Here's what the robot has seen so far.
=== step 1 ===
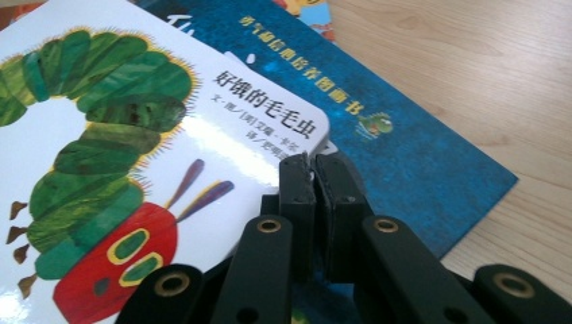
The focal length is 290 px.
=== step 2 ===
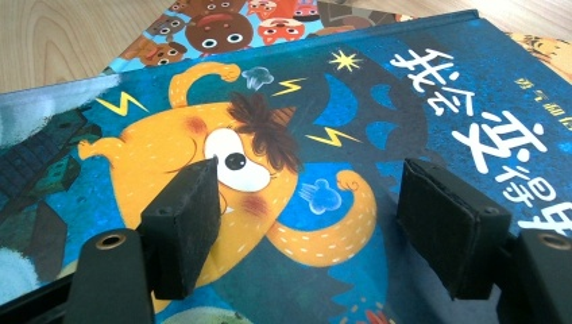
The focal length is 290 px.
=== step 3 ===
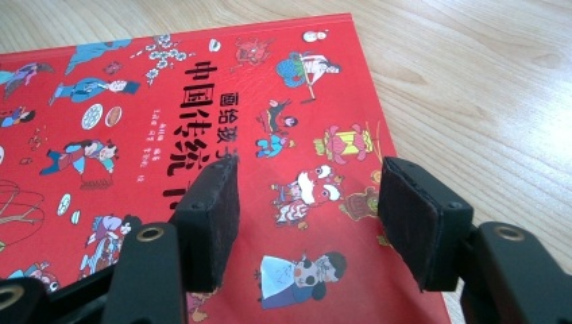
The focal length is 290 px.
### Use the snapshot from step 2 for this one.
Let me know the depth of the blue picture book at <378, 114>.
13.3cm

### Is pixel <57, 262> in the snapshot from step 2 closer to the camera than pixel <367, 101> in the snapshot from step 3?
yep

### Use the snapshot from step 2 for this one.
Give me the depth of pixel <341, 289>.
9.2cm

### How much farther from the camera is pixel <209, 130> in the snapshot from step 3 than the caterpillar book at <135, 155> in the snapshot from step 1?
2.2cm

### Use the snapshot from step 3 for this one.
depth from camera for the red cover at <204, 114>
14.5cm

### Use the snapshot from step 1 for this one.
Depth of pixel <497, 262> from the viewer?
12.3cm

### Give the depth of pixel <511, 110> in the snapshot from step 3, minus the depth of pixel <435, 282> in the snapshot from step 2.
5.2cm

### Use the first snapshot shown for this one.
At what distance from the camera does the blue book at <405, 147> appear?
12.0cm

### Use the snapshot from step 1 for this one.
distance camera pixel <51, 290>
9.6cm

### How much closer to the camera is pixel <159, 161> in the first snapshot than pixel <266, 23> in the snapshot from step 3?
6.7cm

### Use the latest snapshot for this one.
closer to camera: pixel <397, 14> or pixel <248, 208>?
pixel <248, 208>

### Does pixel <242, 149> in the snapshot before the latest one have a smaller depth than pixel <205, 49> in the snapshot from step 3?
yep

